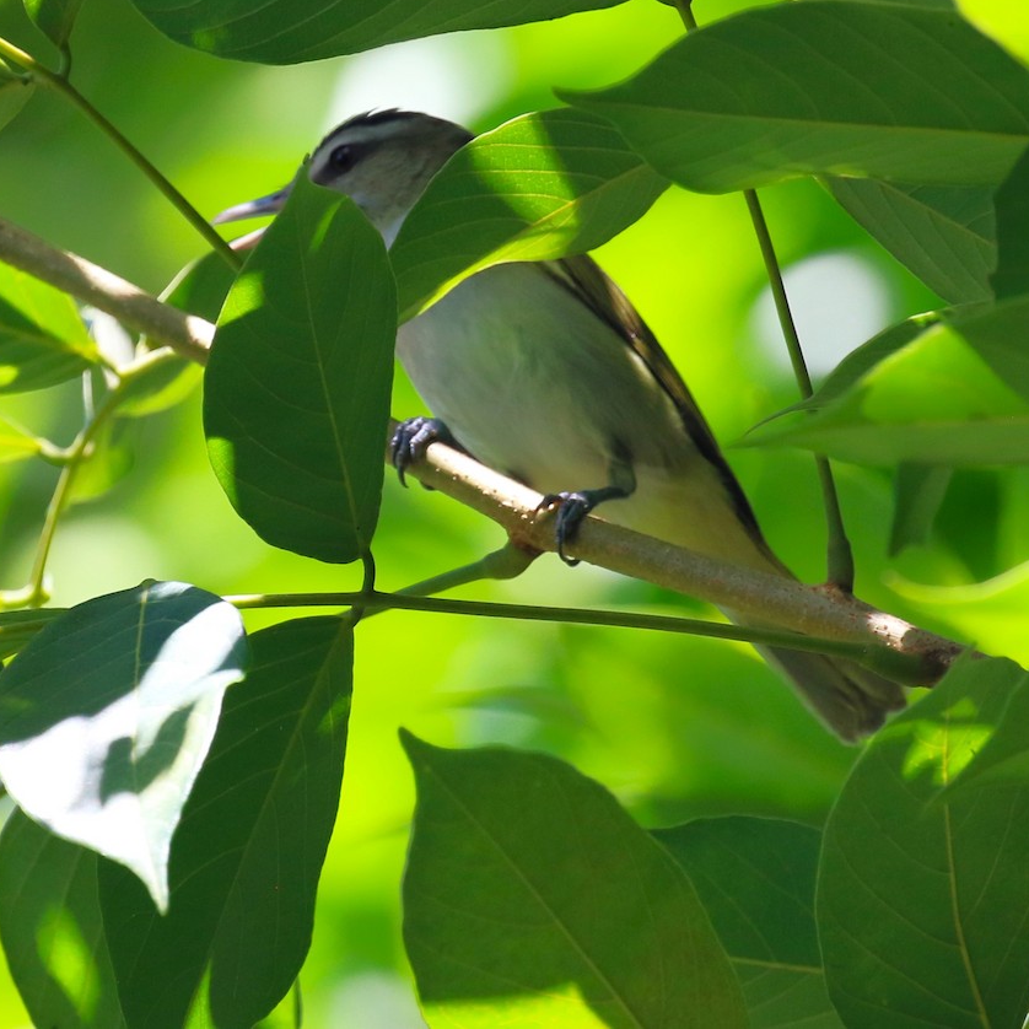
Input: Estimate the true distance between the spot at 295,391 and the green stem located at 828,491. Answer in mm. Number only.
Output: 107
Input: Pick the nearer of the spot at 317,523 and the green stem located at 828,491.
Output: spot at 317,523
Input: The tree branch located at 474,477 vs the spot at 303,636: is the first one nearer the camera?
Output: No.
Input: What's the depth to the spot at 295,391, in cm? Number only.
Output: 34
